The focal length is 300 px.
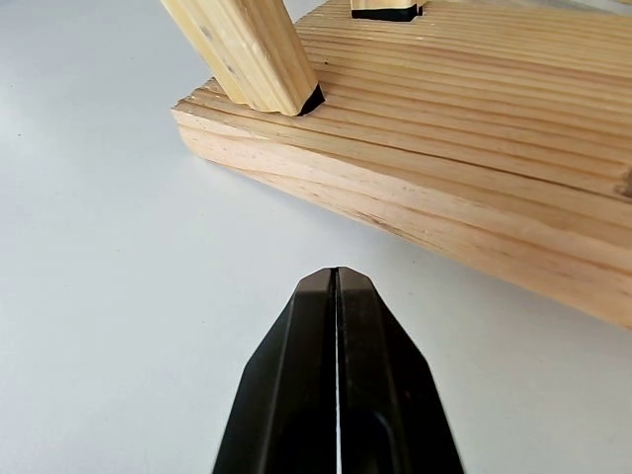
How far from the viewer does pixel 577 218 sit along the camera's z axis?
80 mm

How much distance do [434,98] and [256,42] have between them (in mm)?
69

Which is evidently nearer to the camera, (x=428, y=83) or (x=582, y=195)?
(x=582, y=195)

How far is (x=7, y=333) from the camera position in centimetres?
10.8

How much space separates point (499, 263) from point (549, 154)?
0.125 feet

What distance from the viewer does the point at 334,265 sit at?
0.366 ft

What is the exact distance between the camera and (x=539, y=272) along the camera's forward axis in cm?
8.9

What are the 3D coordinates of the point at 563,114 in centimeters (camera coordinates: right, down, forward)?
(8.3, -5.0, 10.5)

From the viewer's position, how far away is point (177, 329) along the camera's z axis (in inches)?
4.14

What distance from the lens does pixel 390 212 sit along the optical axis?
0.109m

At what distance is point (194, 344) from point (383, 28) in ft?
0.569

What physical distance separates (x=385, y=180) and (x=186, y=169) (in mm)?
102

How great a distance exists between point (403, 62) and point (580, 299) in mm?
117

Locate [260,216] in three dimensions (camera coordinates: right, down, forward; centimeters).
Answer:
(-2.8, -1.7, 12.8)

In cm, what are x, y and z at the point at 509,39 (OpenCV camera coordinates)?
(8.3, -9.9, 13.6)

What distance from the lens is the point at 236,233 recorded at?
12.5cm

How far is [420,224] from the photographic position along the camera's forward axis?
0.105 meters

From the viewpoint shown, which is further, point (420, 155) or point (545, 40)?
point (545, 40)

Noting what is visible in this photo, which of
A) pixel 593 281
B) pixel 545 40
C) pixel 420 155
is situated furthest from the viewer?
pixel 545 40

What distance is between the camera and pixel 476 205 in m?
0.089

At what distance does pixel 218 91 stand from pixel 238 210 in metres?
0.062

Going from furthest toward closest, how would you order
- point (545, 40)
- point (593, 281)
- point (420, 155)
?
point (545, 40), point (420, 155), point (593, 281)

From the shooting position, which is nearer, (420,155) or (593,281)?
(593,281)
